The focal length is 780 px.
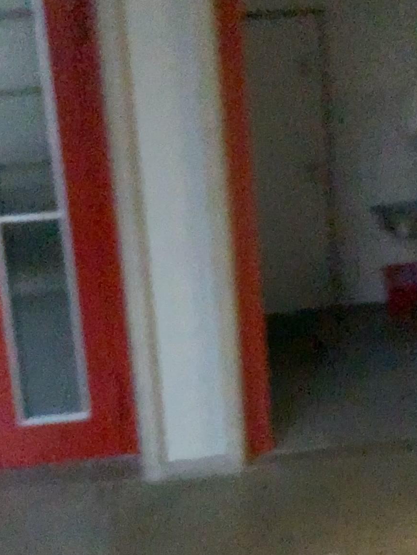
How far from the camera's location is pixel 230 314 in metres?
3.05

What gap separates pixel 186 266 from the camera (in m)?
3.02

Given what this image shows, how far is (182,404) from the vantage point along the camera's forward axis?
3.13 metres

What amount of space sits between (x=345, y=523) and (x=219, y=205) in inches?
49.4

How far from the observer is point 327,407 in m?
3.75

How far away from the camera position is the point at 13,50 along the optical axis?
10.0 ft

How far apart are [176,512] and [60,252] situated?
1.14 metres

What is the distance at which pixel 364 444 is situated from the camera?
332cm

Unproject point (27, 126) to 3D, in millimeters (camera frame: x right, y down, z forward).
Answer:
(-719, -603, 3127)

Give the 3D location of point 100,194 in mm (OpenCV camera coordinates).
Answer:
(-436, -332, 3150)

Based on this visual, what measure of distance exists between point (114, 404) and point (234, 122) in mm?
1290

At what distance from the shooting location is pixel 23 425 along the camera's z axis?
335 centimetres

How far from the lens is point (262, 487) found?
3.01m

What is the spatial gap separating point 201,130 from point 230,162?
172 mm

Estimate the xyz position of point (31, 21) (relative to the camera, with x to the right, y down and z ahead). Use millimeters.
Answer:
(-682, -987, 3024)

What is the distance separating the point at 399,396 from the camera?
149 inches
